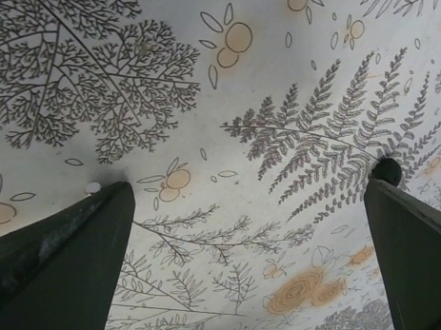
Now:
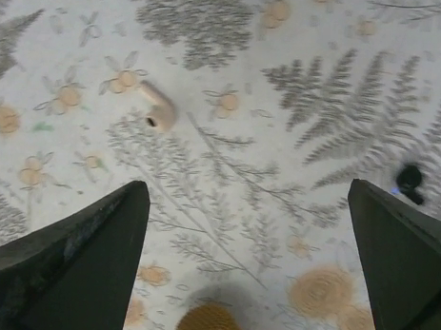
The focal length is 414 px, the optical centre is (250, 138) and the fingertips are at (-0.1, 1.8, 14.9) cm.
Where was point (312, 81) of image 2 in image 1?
[288, 115]
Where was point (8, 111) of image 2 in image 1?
out of view
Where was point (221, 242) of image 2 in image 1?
[191, 308]
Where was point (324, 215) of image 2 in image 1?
[300, 235]
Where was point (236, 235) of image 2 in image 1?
[208, 294]
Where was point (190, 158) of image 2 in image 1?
[136, 258]
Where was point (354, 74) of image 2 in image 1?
[336, 90]
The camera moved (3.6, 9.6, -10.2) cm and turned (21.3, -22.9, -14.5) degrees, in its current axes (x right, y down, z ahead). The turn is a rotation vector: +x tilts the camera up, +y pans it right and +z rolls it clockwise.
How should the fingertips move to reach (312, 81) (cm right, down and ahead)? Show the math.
Match in image 1: (288, 115)
Lens distortion: small
With the camera's turn undone = (288, 115) rotated by (-21.3, 22.9, 14.5) degrees = (463, 319)
Shift in y = 319 - 81 = 238 px
Pixels from centre = 319 - 138 = 181 px
Depth = (focal length * move down - pixels from centre * move ahead) / shift = (414 * 9.6 - 181 * (-10.2)) / 238 = (3974.4 - (-1846.2)) / 238 = 5820.6 / 238 = 24.5 cm
Right of the camera = (x - centre x) * depth / focal length = (312 - 250) * 24.5 / 414 = 3.7 cm
Down from the camera = (y - centre y) * depth / focal length = (81 - 138) * 24.5 / 414 = -3.4 cm
From the fingertips = (right, down, depth) - fingertips = (3.7, -3.4, 24.5) - (-0.1, 1.8, 14.9) = (3.8, -5.2, 9.6) cm
If I closed now, would that point be between the fingertips? no
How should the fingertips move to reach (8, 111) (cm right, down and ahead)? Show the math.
Match in image 1: out of view, so can't triangulate
Estimated depth: about 24.5 cm
Right of the camera: about -14.5 cm
Down from the camera: about -1.6 cm
From the fingertips = (right, down, depth) - fingertips = (-14.5, -1.6, 24.5) - (-0.1, 1.8, 14.9) = (-14.4, -3.4, 9.6) cm
If I closed now, would that point be between the fingertips? no
